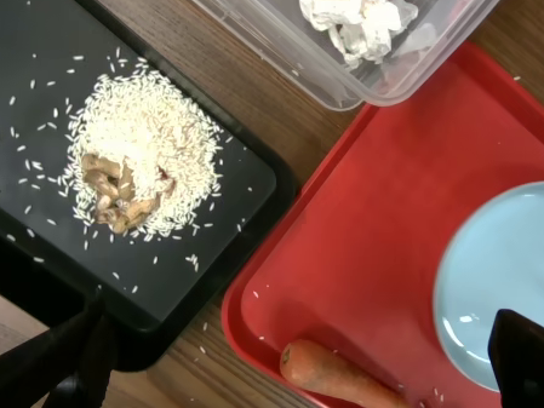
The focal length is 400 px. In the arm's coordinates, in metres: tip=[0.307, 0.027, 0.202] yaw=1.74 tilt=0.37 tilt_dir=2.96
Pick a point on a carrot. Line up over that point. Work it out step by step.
Carrot: at (314, 369)
Going straight down, the gripper lands at: (264, 205)
Offset right in the image ≈ 0.036 m
Offset up in the image ≈ -0.121 m
Image right, in the arm's axes = (cos(yaw), sin(yaw)) = (cos(1.74), sin(1.74)) = (-0.168, 0.986)
Image up, in the arm's axes = (-sin(yaw), cos(yaw)) = (-0.986, -0.168)
Move = offset right × image right + offset up × image up = 0.036 × (-0.168, 0.986) + (-0.121) × (-0.986, -0.168) = (0.113, 0.056) m
New position = tip + move = (0.307, 0.027) + (0.113, 0.056) = (0.420, 0.083) m
Distance to move = √(0.113² + 0.056²) = 0.126 m
Already lined up (within 0.02 m)? 0.126 ≥ 0.02, so no
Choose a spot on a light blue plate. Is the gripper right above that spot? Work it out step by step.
Light blue plate: at (539, 262)
Going straight down, the gripper lands at: (264, 205)
Offset right in the image ≈ 0.240 m
Offset up in the image ≈ -0.053 m
Image right, in the arm's axes = (cos(yaw), sin(yaw)) = (cos(1.74), sin(1.74)) = (-0.168, 0.986)
Image up, in the arm's axes = (-sin(yaw), cos(yaw)) = (-0.986, -0.168)
Move = offset right × image right + offset up × image up = 0.240 × (-0.168, 0.986) + (-0.053) × (-0.986, -0.168) = (0.012, 0.246) m
New position = tip + move = (0.307, 0.027) + (0.012, 0.246) = (0.319, 0.273) m
Distance to move = √(0.012² + 0.246²) = 0.246 m
Lined up (within 0.02 m)? 0.246 ≥ 0.02, so no
